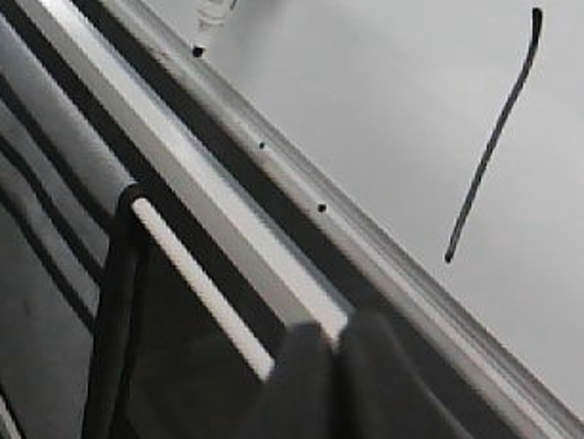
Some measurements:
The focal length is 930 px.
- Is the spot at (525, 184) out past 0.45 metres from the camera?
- No.
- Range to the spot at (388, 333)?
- 0.109 metres.
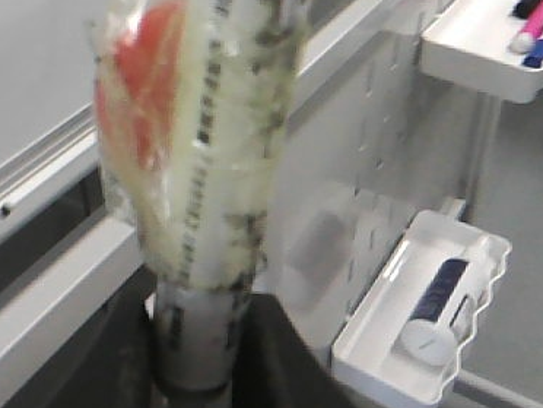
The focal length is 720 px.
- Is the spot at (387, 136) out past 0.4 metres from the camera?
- Yes.
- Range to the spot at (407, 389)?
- 0.562 metres.
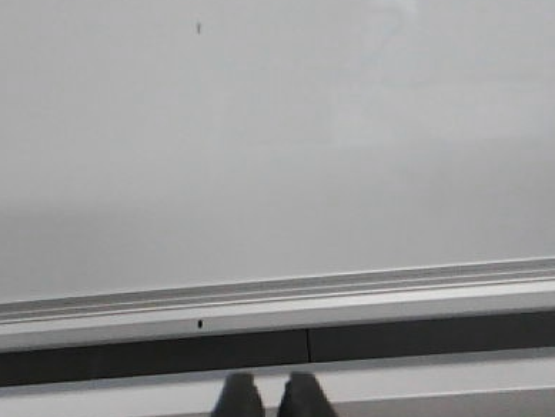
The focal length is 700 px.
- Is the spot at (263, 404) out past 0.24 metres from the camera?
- No.
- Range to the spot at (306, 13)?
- 0.170 metres.
